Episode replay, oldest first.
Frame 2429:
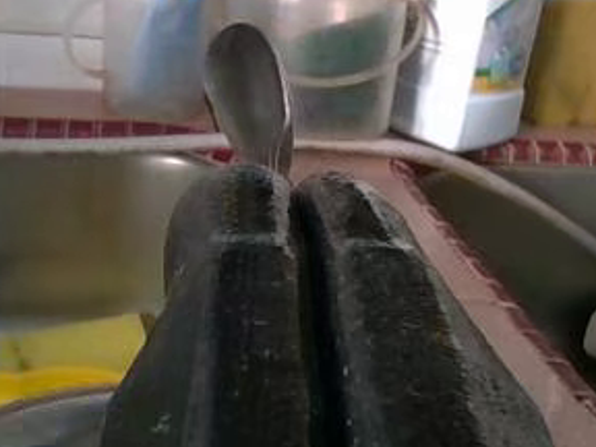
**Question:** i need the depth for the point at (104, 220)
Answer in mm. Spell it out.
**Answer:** Five hundred seven millimetres

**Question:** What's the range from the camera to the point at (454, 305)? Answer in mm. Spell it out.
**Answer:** Seventy-five millimetres

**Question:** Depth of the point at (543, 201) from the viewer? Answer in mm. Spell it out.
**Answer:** Five hundred sixty-nine millimetres

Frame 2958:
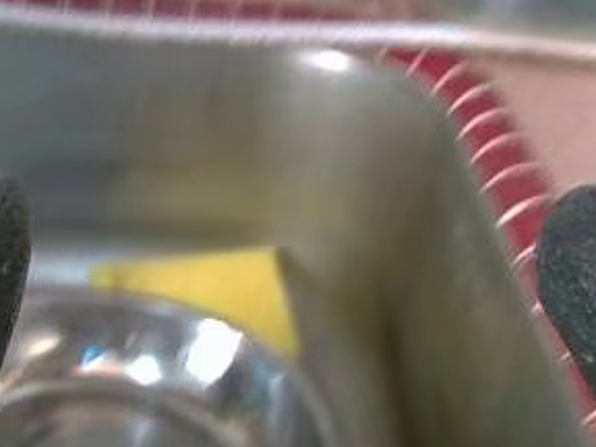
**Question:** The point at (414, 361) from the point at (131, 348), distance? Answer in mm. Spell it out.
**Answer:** One hundred eight millimetres

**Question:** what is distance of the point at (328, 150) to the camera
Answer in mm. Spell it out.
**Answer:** Three hundred eighty-seven millimetres

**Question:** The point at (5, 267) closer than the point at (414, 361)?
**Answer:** Yes

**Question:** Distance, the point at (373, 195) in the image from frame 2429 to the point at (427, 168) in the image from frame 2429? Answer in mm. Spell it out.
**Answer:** Four hundred thirty-one millimetres

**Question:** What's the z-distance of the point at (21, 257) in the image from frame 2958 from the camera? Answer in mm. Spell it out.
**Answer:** One hundred one millimetres

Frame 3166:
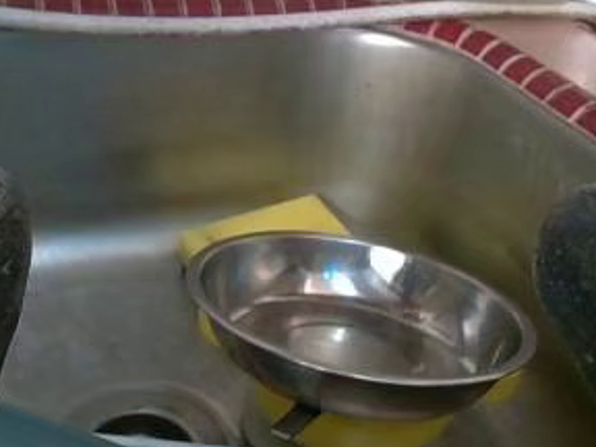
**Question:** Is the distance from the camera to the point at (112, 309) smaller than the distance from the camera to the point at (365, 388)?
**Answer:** No

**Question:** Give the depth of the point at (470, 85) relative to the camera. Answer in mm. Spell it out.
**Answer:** Four hundred fifty-six millimetres

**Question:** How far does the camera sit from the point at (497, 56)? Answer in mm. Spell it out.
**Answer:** Four hundred forty-nine millimetres

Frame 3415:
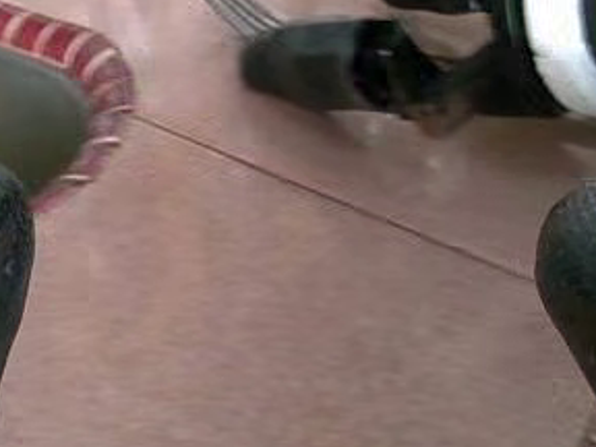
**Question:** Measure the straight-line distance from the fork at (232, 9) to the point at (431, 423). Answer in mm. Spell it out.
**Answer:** Two hundred thirteen millimetres

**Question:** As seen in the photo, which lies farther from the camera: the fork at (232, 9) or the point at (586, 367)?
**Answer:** The fork at (232, 9)

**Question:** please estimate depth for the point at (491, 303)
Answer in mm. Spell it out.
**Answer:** Two hundred millimetres

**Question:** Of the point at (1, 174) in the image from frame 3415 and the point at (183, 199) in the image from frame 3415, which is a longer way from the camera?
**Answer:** The point at (183, 199) in the image from frame 3415

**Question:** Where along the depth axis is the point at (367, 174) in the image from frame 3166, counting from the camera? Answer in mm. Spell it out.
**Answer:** Five hundred fourteen millimetres

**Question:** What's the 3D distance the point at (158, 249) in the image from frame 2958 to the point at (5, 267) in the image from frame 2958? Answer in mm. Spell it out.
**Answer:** Three hundred thirty-six millimetres

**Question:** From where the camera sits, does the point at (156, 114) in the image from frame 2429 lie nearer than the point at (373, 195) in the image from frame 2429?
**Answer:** No

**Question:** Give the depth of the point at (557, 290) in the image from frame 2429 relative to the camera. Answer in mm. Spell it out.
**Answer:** Five hundred ninety-five millimetres

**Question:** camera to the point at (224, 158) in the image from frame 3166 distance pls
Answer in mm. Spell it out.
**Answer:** Four hundred ninety-one millimetres

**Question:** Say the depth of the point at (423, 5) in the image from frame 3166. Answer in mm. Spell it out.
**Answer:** Four hundred seventy-three millimetres

